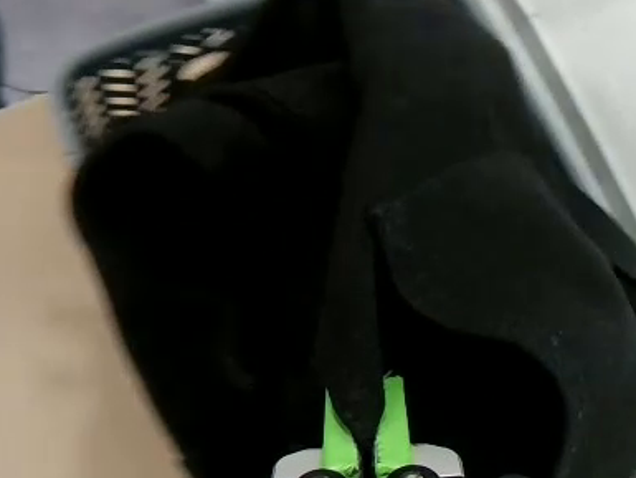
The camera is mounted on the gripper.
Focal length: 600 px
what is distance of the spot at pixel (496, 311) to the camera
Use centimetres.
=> 13.5 centimetres
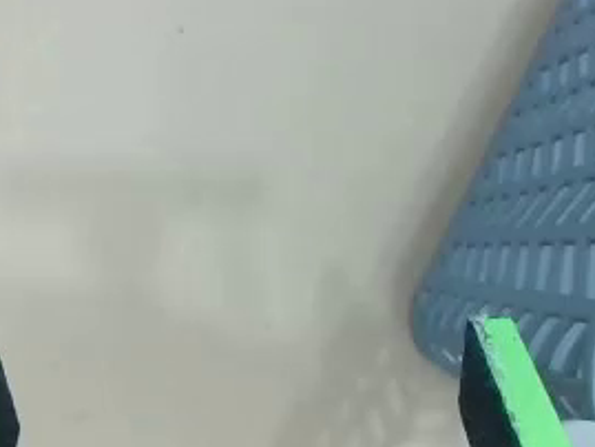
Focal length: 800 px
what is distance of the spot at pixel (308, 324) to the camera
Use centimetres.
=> 25.6 centimetres
